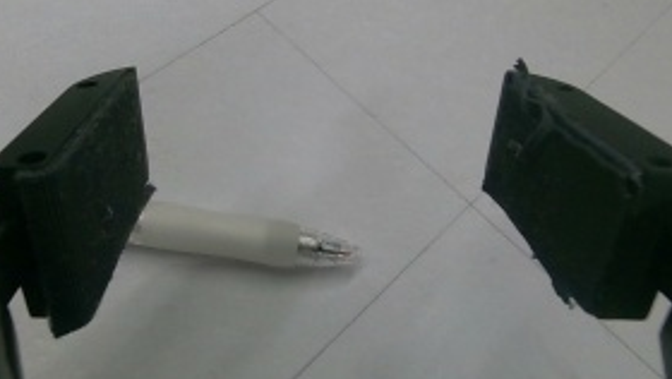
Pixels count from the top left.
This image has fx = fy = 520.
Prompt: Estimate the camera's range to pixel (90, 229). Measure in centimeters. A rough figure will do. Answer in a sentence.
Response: It's roughly 8 centimetres from the lens.

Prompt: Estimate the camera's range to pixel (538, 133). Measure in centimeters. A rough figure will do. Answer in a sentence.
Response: It's roughly 9 centimetres from the lens.

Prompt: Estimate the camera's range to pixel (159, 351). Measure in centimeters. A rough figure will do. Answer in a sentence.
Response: It's roughly 12 centimetres from the lens.

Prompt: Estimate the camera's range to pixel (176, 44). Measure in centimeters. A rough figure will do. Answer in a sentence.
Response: It's roughly 16 centimetres from the lens.

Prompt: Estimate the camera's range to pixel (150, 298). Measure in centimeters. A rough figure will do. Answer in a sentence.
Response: It's roughly 13 centimetres from the lens.

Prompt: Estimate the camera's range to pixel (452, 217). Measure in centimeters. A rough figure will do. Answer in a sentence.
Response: It's roughly 15 centimetres from the lens.

